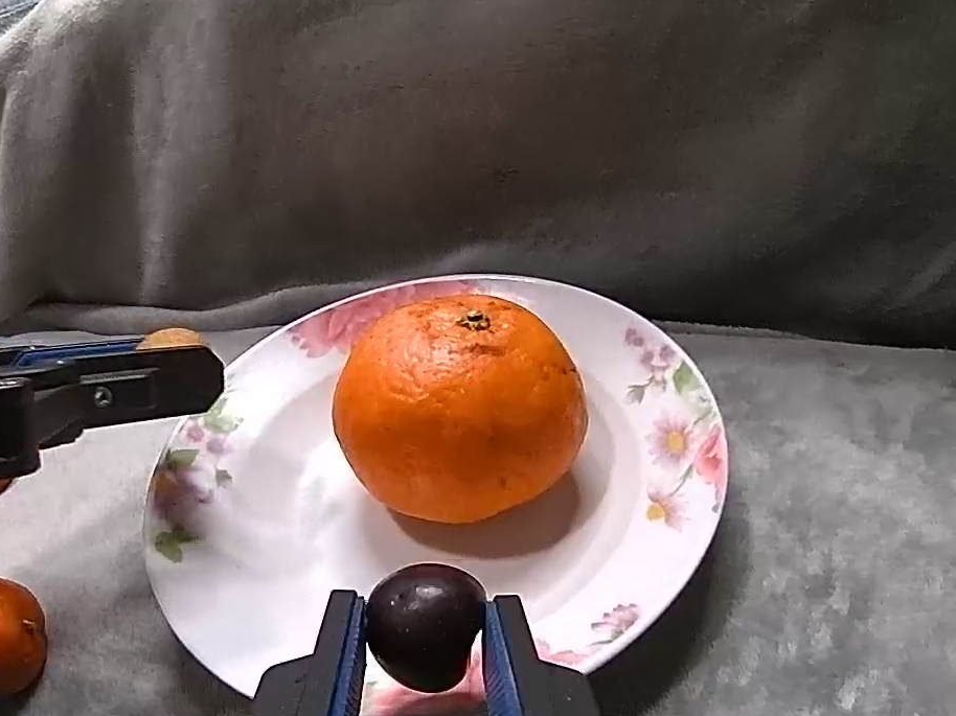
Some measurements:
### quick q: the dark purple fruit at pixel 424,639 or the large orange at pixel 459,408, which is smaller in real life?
the dark purple fruit

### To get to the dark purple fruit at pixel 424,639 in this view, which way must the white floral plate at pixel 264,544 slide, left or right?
right

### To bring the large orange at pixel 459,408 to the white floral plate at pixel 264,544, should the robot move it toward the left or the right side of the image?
left

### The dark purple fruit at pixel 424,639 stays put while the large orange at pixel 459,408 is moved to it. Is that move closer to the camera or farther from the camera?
closer

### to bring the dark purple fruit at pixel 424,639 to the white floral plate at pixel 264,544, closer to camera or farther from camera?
farther

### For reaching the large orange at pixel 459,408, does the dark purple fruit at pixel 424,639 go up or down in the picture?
up

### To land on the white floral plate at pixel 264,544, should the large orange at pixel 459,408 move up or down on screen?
down

